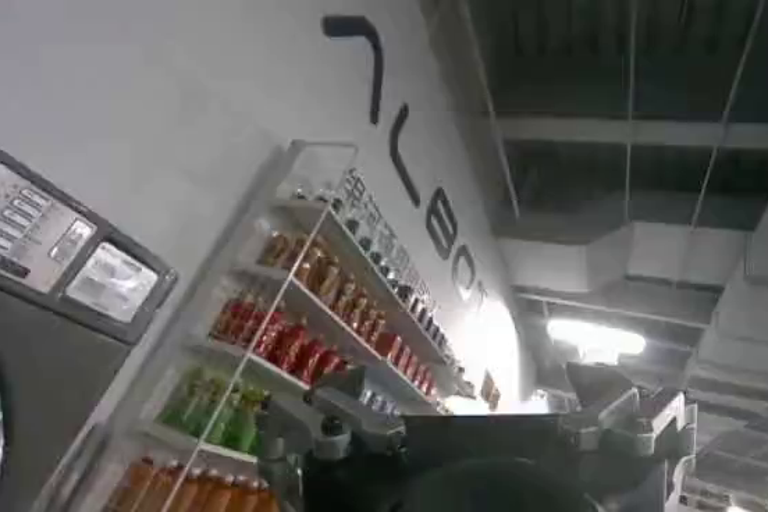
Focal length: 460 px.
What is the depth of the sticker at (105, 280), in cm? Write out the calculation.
Actual span ≈ 8.3 cm
Edges: (84, 266), (141, 303)
Span in the image = √((141 − 84)² + (303 − 266)²) = 68 px
Distance = focal length × actual span ÷ span in the image = 460 × 8.3 ÷ 68 = 56.1 cm
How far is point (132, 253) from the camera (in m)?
0.596
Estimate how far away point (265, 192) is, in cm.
162.5
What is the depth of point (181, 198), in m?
1.378
